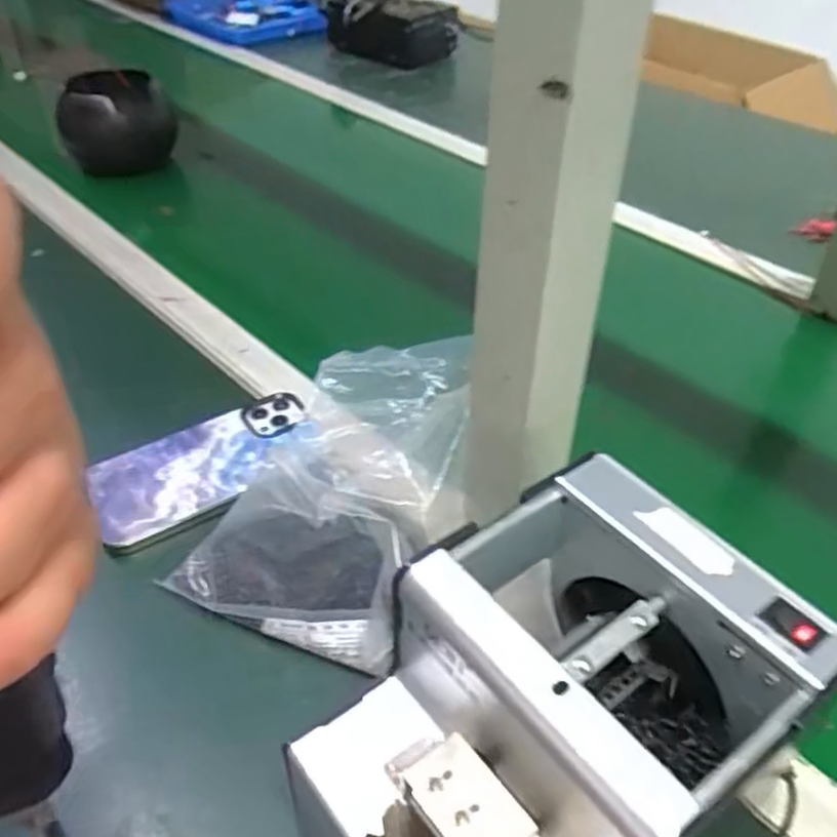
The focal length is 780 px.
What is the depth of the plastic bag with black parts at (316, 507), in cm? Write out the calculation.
Edge pixels: (465, 337), (309, 653)
Physical size ≈ 21.1 cm
Apparent size = √((465 - 309)² + (653 - 337)²) = 352 px
Depth = focal length · physical size / apparent size = 780 · 21.1 / 352 = 46.8 cm
